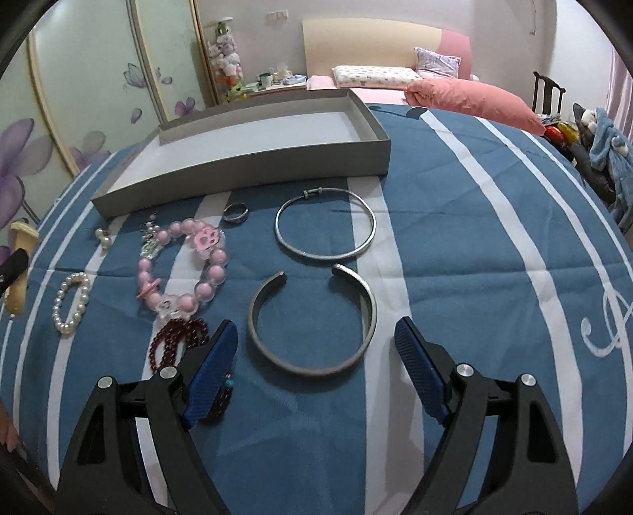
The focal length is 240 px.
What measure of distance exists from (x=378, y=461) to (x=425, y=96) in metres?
1.290

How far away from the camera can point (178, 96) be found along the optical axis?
4.075 feet

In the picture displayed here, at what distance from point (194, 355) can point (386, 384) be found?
0.281 feet

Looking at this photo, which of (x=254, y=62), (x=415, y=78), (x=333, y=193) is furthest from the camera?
(x=254, y=62)

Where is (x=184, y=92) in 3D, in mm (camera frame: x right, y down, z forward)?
(-979, -1212, 1298)

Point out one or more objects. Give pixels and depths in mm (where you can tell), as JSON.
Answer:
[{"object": "grey tray", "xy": [253, 166], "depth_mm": 185}, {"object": "pink bead bracelet", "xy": [186, 269]}, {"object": "beaded charm", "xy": [151, 234], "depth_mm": 178}, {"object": "dark red bead bracelet", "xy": [174, 340]}, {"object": "thin silver bangle", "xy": [325, 224]}, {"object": "small pearl earring", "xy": [103, 237]}]

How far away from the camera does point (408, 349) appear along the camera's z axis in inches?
3.70

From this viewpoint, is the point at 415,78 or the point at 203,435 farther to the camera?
the point at 415,78

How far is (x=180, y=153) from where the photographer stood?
283mm

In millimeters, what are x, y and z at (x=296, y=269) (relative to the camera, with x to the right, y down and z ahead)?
(-12, 7, 147)

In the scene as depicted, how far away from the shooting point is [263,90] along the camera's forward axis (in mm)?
1509

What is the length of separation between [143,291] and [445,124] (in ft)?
1.337

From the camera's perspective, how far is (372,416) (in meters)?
0.093

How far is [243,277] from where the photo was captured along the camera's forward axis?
147 mm

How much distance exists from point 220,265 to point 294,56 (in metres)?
2.174

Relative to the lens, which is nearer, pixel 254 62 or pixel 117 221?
pixel 117 221

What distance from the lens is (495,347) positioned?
0.103 metres

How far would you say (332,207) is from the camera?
17.9 centimetres
